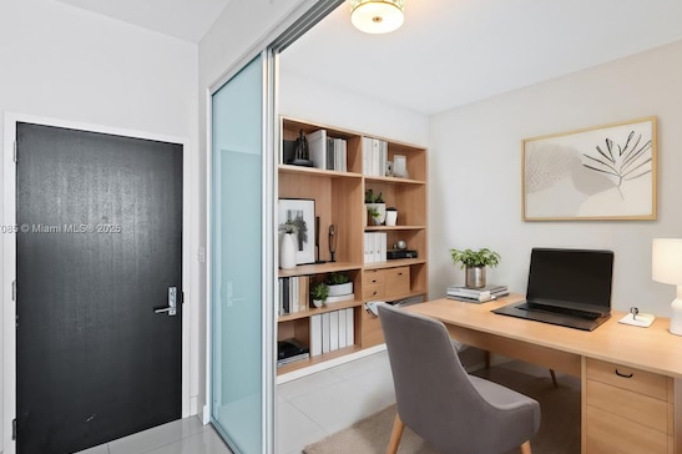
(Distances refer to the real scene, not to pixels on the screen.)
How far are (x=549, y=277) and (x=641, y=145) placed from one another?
1.08m

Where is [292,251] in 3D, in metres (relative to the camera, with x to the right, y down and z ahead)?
(-0.39, 0.20, 3.03)

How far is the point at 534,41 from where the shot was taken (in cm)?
232

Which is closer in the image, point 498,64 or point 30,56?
point 30,56

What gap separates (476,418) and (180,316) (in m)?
1.92

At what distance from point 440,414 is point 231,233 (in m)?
1.45

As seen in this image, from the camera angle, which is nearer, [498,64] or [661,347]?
[661,347]

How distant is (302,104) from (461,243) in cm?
198

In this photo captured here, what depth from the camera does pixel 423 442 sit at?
6.99 ft

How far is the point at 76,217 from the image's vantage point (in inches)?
85.4

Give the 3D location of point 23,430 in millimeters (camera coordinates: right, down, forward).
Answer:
(-1668, 1074, 2027)

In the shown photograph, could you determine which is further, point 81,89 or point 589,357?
point 81,89

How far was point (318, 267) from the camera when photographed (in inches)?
120

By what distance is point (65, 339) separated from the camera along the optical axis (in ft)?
7.01

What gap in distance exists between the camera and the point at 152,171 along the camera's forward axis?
2.39 meters

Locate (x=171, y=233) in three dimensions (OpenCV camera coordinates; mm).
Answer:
(-1093, 45, 2452)

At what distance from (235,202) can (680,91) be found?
2851mm

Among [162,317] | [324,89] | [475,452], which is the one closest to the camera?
[475,452]

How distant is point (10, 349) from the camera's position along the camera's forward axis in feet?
6.51

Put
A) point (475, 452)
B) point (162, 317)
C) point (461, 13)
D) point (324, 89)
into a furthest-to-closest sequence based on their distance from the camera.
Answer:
point (324, 89)
point (162, 317)
point (461, 13)
point (475, 452)

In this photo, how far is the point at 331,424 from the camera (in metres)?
2.34

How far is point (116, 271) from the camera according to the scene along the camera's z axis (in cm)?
227

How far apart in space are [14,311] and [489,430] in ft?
7.82
